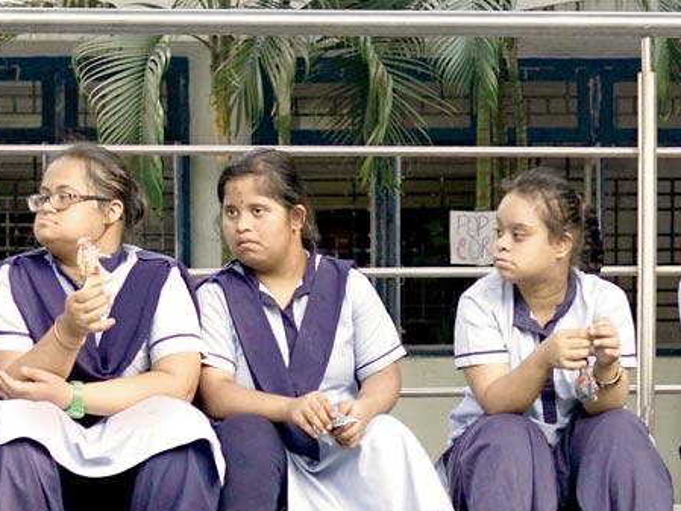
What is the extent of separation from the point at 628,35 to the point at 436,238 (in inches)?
230

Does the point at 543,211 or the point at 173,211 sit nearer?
the point at 543,211

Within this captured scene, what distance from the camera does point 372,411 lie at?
344cm

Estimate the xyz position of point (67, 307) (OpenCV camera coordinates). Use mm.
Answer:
(-442, 83, 3165)

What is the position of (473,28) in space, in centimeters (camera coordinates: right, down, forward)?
(25, -43, 377)

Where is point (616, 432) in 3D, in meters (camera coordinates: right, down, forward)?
(0.47, 0.30, 3.40)

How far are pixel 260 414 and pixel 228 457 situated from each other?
10cm

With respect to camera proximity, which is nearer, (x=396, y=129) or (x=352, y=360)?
(x=352, y=360)

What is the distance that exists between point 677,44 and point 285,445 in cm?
536

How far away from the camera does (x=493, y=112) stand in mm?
8578

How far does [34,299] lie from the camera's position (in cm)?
339

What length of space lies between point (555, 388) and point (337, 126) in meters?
5.00

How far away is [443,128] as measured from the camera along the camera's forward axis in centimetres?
968

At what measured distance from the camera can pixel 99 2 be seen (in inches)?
361

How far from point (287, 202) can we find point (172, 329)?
0.33m

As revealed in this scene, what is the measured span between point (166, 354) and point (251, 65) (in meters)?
4.58

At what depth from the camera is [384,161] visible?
8.86 meters

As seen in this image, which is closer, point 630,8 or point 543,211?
point 543,211

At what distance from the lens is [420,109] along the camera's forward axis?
9.51 metres

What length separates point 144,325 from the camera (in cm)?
342

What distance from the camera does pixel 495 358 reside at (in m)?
3.51
